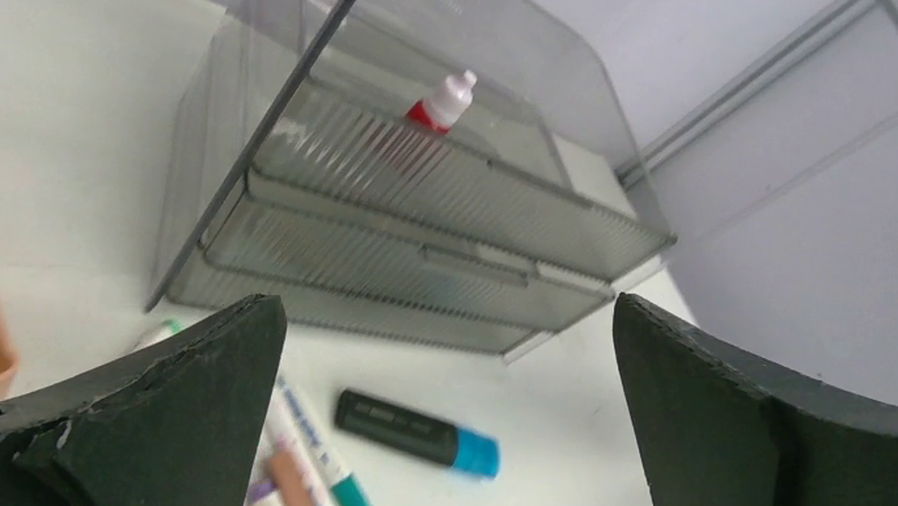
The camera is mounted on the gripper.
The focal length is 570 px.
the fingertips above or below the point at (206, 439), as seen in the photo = above
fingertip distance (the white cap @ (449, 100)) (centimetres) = 14
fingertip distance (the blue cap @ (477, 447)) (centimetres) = 21
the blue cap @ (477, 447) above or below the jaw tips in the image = below
